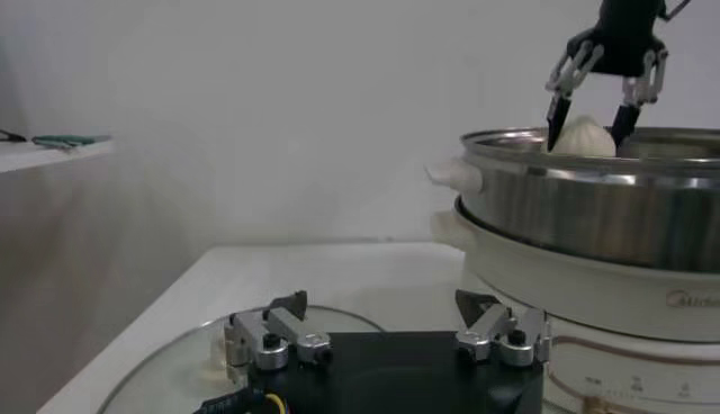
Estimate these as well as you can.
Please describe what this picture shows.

A robotic gripper holds a pale, bun-like item at the rim of a large metal and white cooking appliance, while a second gripper is visible in the foreground above a white surface.

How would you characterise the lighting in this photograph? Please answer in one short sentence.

The lighting is rather dim and soft.

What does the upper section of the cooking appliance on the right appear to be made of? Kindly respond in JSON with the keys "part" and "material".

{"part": "upper section of the cooking appliance", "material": "metal"}

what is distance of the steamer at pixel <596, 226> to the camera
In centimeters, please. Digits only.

25.0

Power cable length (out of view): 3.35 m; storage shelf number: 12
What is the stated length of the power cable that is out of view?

3.35 m

